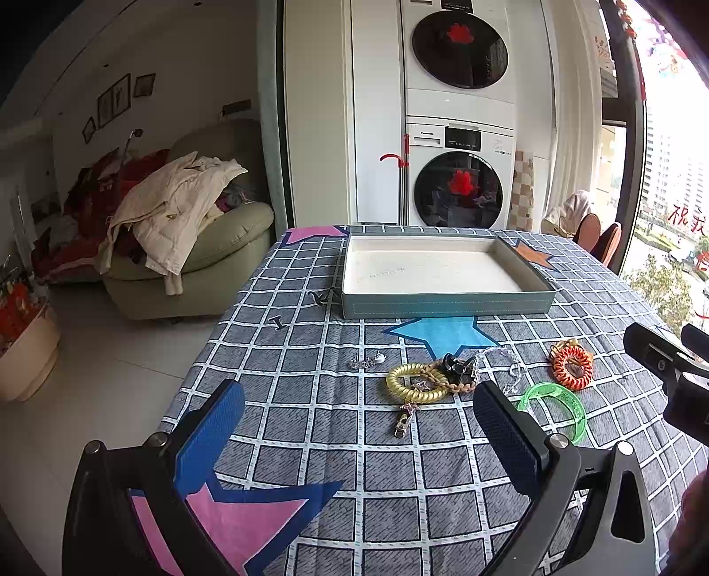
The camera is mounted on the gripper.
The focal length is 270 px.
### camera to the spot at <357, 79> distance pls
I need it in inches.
41.4 in

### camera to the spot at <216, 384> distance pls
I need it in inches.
9.6 in

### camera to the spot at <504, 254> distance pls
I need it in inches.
17.8 in

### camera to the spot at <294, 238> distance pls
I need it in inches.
22.8 in

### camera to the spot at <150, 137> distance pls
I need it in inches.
64.6 in

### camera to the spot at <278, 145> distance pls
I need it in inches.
40.5 in

